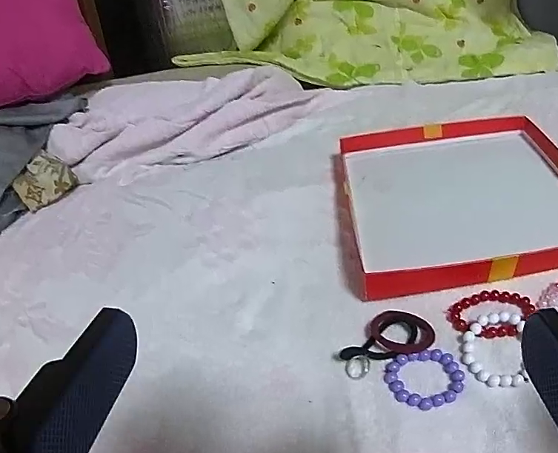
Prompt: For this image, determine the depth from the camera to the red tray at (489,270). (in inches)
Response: approximately 14.3 in

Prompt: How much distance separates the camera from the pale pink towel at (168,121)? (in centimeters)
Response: approximately 72.0 cm

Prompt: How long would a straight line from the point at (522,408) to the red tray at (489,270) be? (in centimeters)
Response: approximately 13.0 cm

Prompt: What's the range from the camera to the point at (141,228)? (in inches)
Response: approximately 22.0 in

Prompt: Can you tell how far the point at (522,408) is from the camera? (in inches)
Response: approximately 10.9 in

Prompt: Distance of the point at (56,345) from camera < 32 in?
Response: yes

